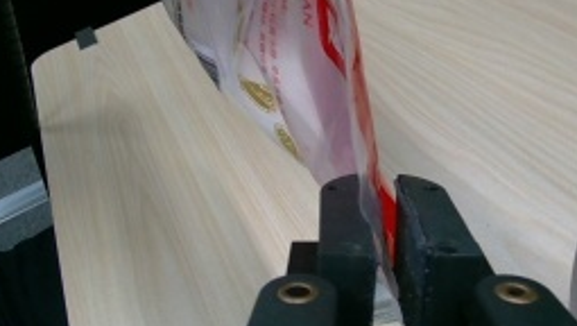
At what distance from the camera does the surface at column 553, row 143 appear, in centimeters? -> 30.0 cm.
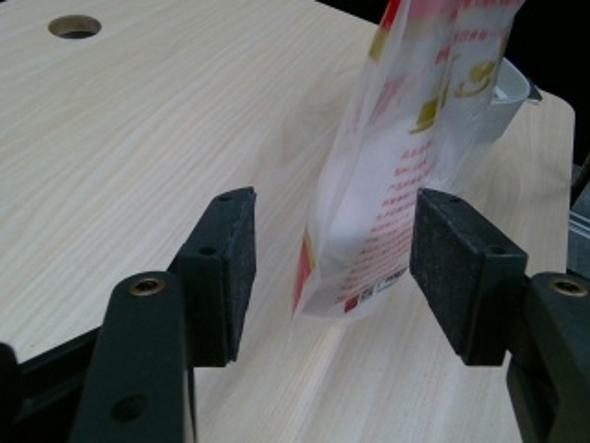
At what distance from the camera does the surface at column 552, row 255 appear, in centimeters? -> 31.5 cm.
